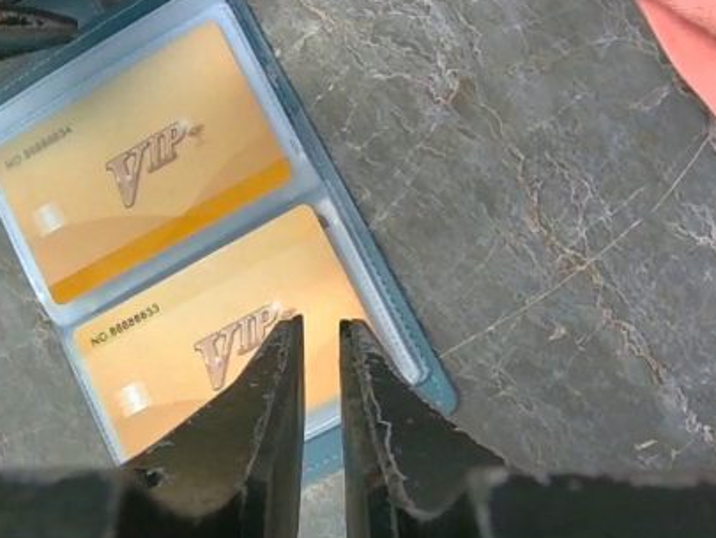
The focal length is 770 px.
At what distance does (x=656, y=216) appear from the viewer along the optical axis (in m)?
0.22

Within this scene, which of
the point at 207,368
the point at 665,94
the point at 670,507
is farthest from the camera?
the point at 207,368

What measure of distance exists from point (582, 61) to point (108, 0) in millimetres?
149

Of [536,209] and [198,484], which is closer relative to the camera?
[198,484]

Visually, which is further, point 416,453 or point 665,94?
point 665,94

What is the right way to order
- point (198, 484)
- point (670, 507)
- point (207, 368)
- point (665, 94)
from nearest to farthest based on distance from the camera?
point (670, 507)
point (198, 484)
point (665, 94)
point (207, 368)

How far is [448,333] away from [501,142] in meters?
0.06

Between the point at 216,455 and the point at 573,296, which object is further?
the point at 573,296

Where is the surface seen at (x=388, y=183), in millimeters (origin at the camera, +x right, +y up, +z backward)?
(9, 26, -230)

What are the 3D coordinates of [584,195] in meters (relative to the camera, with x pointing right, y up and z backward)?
(0.065, 0.021, -0.222)

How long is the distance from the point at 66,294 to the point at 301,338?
13.4cm

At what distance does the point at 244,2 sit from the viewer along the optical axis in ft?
0.76

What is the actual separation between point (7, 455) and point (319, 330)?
4.48 inches

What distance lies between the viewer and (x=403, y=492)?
0.224ft

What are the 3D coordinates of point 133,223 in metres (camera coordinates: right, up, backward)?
(-0.071, 0.014, -0.240)

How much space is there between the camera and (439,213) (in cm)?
22.8

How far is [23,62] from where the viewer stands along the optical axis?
0.807ft

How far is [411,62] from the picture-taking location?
22.8cm

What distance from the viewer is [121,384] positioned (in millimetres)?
243

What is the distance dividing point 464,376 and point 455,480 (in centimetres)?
15.5

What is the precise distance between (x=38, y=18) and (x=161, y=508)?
20.3 cm

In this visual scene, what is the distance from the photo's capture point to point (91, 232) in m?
0.24

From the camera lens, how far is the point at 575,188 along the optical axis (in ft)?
0.73
